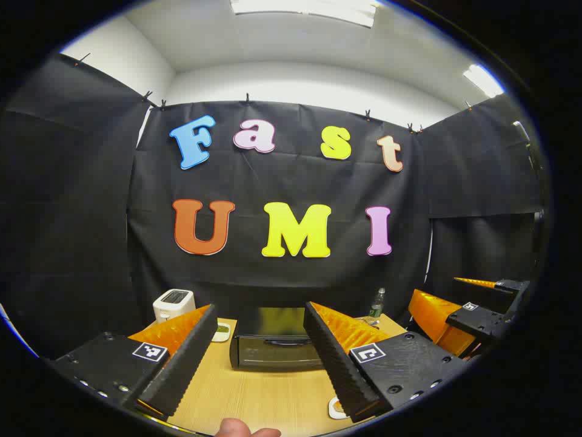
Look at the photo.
Prompt: please estimate depth for the closed black metal electric oven at column 274, row 346
Answer in centimetres. Roughly is fine.
Response: 37 centimeters

Prompt: How far do you reckon the point at column 373, row 218 is from the closed black metal electric oven at column 274, row 346 (centimetres)? Roughly is fine.
Response: 82 centimeters

Prompt: Where along the depth axis is the point at column 123, row 300, counting from the camera (centimetres)? Roughly is fine.
Response: 57 centimeters

Prompt: Estimate depth: the point at column 193, row 157. Answer in centimetres. Roughly is fine.
Response: 85 centimeters

Prompt: distance the point at column 193, row 157 and the point at column 408, row 250
Answer in centimetres. Roughly is fine.
Response: 127 centimeters

Prompt: If you measured straight from the point at column 336, row 126 to the point at column 339, row 276 with a ruler, what would you get (centimetres)? Roughly is fine.
Response: 93 centimeters

Prompt: Could you estimate how far the point at column 422, row 213 is from the camera (centimetres)? Roughly is fine.
Response: 94 centimeters

